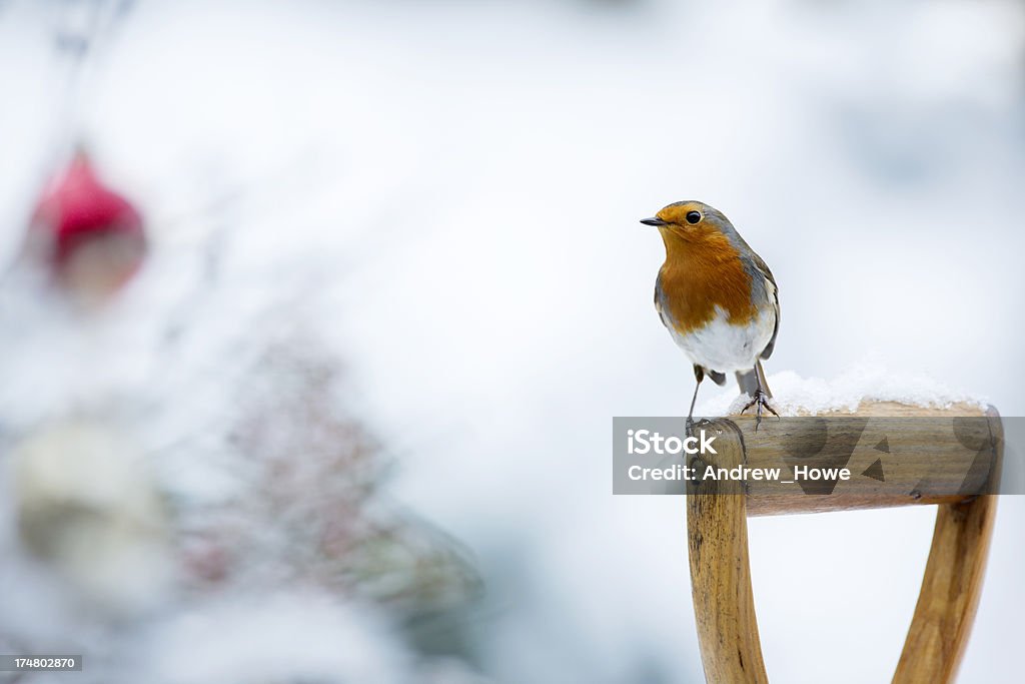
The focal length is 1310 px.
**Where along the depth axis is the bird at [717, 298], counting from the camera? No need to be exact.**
0.57 meters

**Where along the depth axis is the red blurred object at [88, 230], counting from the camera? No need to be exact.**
0.71 meters

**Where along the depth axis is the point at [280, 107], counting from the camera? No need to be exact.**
0.92 meters

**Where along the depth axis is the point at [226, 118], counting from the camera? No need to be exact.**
0.90 meters

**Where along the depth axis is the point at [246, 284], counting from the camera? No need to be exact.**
0.84 meters

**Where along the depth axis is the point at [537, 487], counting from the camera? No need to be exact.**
0.90 meters

